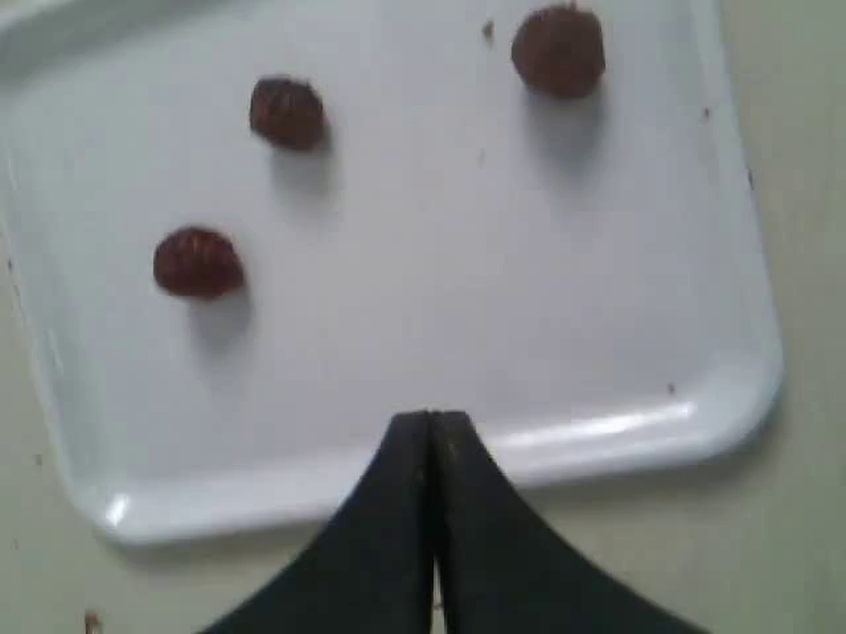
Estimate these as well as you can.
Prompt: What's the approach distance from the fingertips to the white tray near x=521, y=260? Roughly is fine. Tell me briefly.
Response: 109 millimeters.

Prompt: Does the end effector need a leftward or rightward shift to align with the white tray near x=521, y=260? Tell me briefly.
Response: From what I can see, right.

